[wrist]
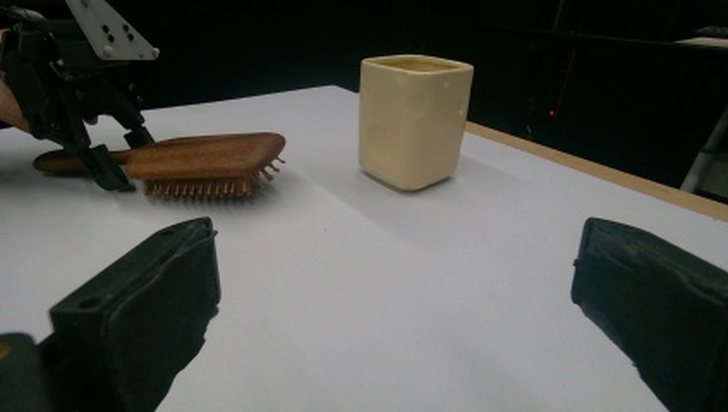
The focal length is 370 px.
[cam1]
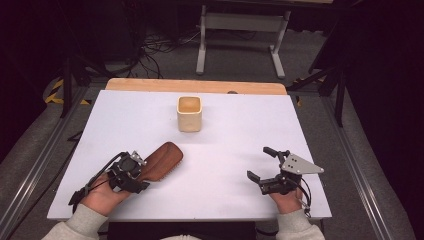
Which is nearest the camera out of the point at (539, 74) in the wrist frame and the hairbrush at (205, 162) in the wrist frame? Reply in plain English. The hairbrush at (205, 162) in the wrist frame is closer.
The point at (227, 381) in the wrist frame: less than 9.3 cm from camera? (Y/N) N
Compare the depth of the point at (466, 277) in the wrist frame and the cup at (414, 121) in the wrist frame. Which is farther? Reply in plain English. Looks like the cup at (414, 121) in the wrist frame.
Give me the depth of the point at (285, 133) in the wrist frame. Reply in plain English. It's 48.4 cm away.
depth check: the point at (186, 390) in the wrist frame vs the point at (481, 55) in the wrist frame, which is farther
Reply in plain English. The point at (481, 55) in the wrist frame.
